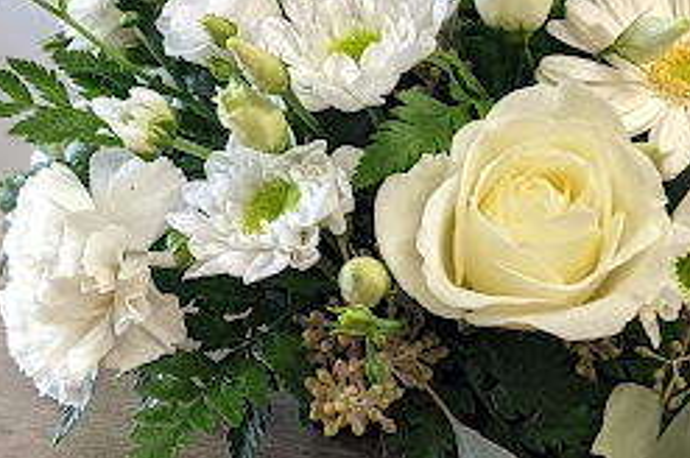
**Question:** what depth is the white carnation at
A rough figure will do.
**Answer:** approximately 67 centimetres

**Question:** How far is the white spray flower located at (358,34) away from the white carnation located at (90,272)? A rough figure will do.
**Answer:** approximately 10 centimetres

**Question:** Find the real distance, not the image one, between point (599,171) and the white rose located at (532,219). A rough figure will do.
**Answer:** approximately 2 centimetres

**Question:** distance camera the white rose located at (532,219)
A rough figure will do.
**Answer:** approximately 64 centimetres

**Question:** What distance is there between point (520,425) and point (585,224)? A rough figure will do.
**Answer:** approximately 8 centimetres

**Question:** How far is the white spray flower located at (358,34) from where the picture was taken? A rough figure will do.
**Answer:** approximately 68 centimetres

